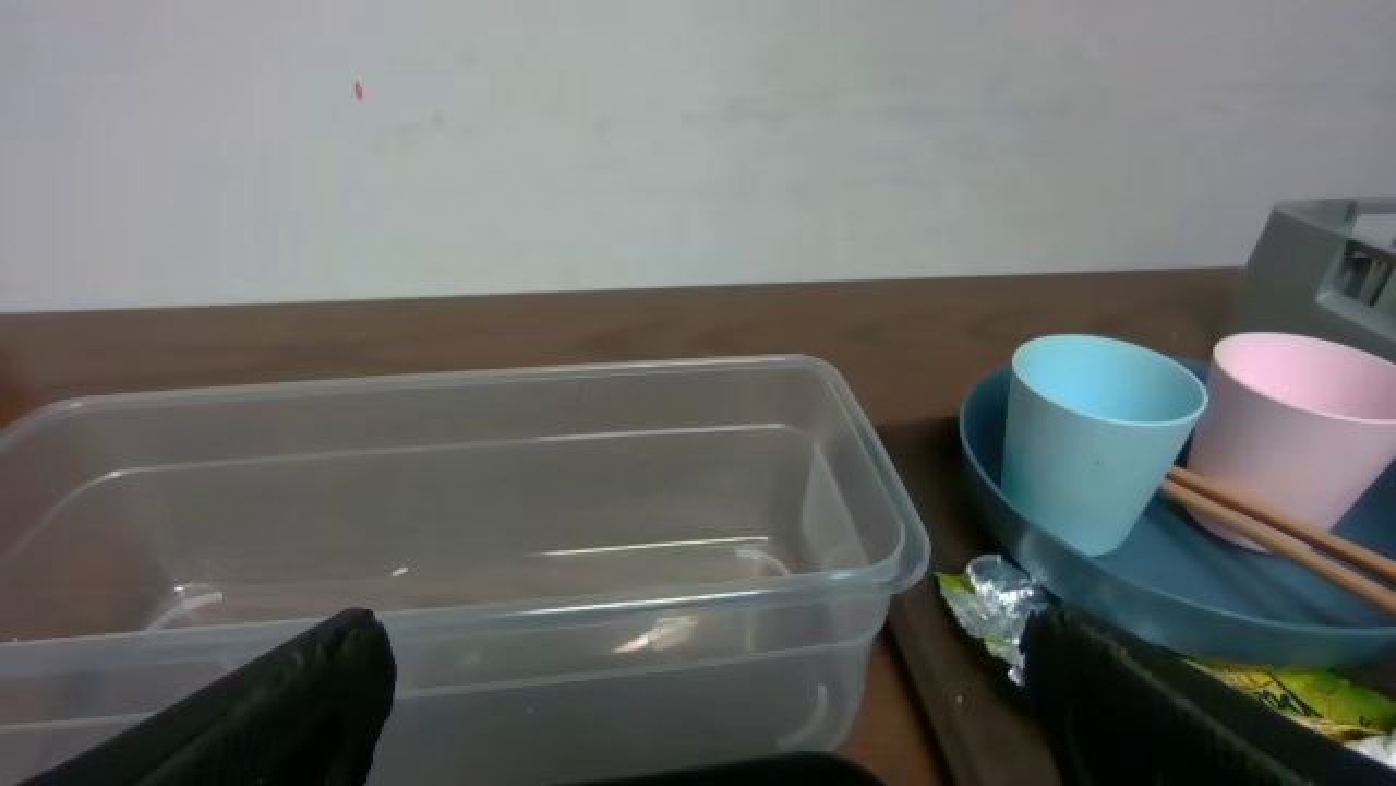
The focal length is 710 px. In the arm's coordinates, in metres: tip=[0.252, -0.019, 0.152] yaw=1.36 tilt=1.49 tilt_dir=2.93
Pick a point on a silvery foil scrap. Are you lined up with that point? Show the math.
Silvery foil scrap: pixel (995, 597)
Spot straight below the gripper: below the image
Gap right in the image: about 0.122 m
Gap up in the image: about 0.143 m
Image right, in the arm's axes = (cos(yaw), sin(yaw)) = (cos(1.36), sin(1.36)) = (0.209, 0.978)
Image up, in the arm's axes = (-sin(yaw), cos(yaw)) = (-0.978, 0.209)
Move = gap right * image right + gap up * image up = 0.122 * (0.209, 0.978) + 0.143 * (-0.978, 0.209) = (-0.114, 0.149) m
New position = tip + move = (0.252, -0.019) + (-0.114, 0.149) = (0.138, 0.130) m
Distance to move = sqrt((-0.114)^2 + 0.149^2) = 0.188 m
Lined up (within 0.02 m)? 0.188 >= 0.02, so no
